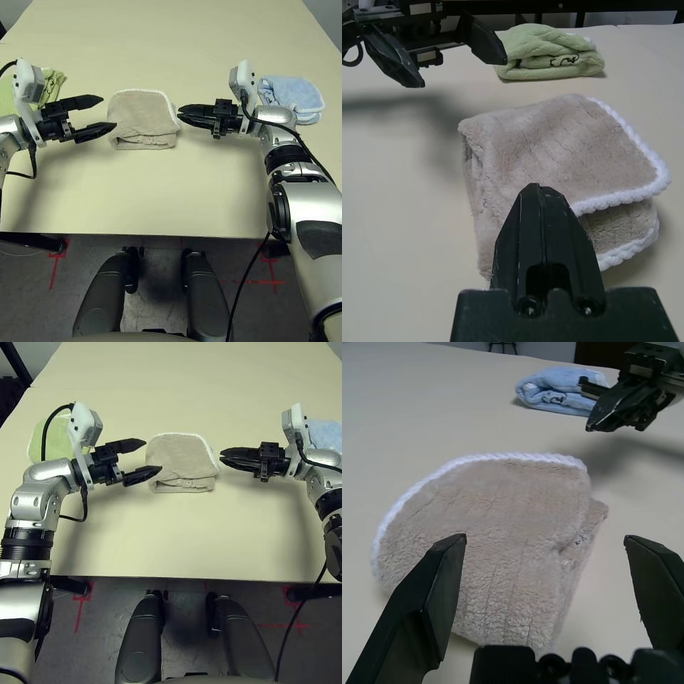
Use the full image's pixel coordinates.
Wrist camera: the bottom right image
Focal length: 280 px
Input: Let me know the depth of the point at column 511, row 359.
Output: Approximately 29.4 inches.
Input: How much farther off is the point at column 363, row 618 than the point at column 631, row 542?
Output: Approximately 3.3 inches.
Input: Along the viewing direction, how far away is the towel seen at column 498, row 548?
Output: Approximately 7.0 inches.
Input: How far back from the lens is the point at column 365, row 365?
Output: Approximately 27.4 inches.
